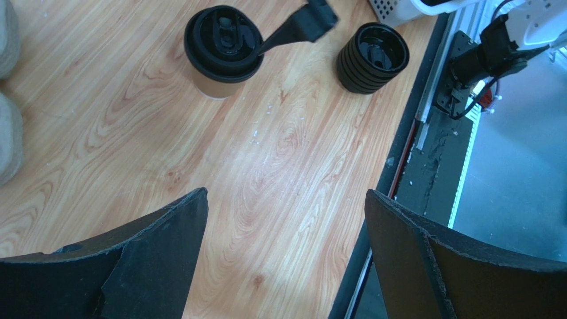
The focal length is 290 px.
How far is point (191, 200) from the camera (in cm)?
12.5
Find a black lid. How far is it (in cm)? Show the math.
Pixel: (223, 36)
Opposite edges: (198, 70), (249, 19)
Apparent span = sqrt((249 - 198)^2 + (70 - 19)^2) = 72 px
True span: about 8.2 cm
Depth = focal length * true span / apparent span = 290 * 8.2 / 72 = 33.0 cm
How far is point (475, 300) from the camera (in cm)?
6.2
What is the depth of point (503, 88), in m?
0.626
